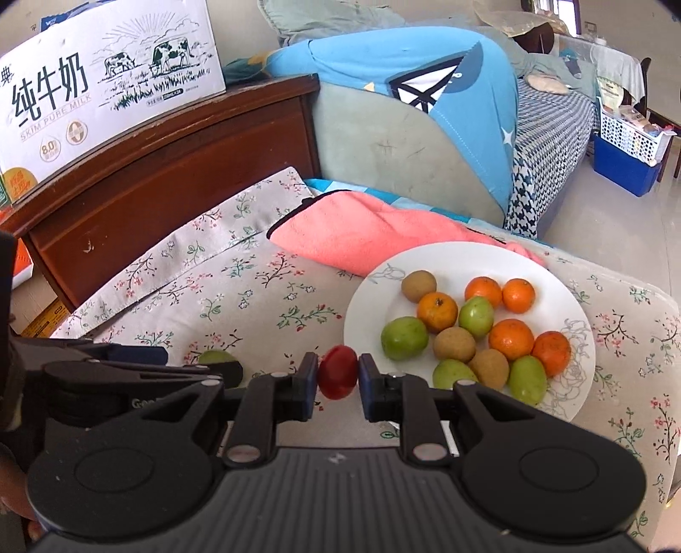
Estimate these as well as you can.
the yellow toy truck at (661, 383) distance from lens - yellow toy truck not found
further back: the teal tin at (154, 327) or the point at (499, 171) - teal tin not found
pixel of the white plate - (366, 306)
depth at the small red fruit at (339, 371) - 12.9 centimetres
